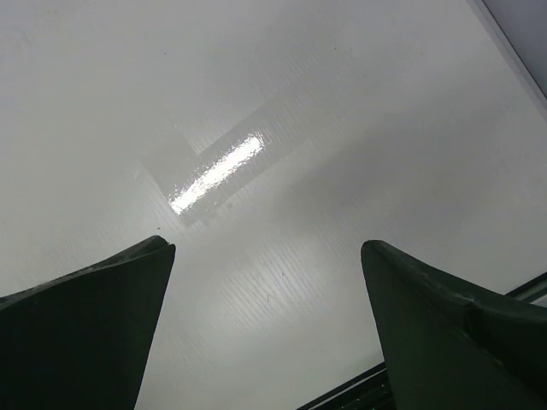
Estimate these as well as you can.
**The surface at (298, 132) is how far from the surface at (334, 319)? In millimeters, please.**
It's about 177 millimeters.

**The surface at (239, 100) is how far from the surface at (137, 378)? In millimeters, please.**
It's about 239 millimeters.

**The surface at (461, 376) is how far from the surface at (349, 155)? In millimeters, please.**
It's about 234 millimeters.

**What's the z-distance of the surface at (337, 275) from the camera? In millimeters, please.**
The surface at (337, 275) sits about 310 millimeters away.

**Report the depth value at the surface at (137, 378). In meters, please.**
It's 0.112 meters away.

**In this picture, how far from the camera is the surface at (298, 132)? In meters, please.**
It's about 0.296 meters away.

